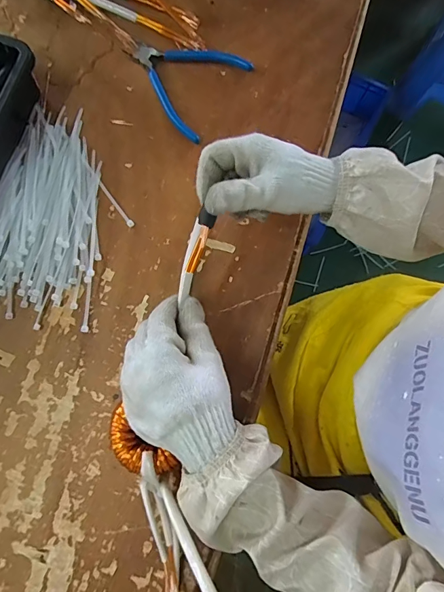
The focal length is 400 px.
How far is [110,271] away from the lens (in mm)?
428

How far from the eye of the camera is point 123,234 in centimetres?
43.5

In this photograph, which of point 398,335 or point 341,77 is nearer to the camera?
point 398,335

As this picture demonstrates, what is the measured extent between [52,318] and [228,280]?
19.1cm

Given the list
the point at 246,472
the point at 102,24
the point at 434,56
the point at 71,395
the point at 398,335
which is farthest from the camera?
the point at 434,56

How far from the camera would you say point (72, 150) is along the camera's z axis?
44.6 centimetres

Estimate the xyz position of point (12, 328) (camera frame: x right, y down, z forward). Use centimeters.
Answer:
(-22.1, 3.5, 41.6)

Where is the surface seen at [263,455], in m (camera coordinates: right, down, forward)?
(0.031, 0.121, 0.302)

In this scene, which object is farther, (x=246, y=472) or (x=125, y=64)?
(x=125, y=64)

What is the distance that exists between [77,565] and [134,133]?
0.45 meters

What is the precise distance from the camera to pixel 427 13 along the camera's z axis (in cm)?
130.5

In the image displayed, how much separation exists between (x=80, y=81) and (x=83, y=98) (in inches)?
0.94

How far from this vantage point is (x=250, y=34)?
1.550 ft

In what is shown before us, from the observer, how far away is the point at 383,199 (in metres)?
0.34

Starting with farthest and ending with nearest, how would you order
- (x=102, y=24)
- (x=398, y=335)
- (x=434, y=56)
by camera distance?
(x=434, y=56) → (x=102, y=24) → (x=398, y=335)

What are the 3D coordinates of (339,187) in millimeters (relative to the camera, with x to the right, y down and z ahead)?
(100, -93, 340)

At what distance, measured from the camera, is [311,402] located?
0.49m

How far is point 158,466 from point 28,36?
0.51m

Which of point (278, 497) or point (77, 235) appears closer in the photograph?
point (278, 497)

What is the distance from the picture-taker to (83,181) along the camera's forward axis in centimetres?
44.0

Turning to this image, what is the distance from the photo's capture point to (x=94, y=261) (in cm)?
42.7

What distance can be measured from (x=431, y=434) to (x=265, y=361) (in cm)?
20.2

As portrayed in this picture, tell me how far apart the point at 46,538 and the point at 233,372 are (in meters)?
0.24
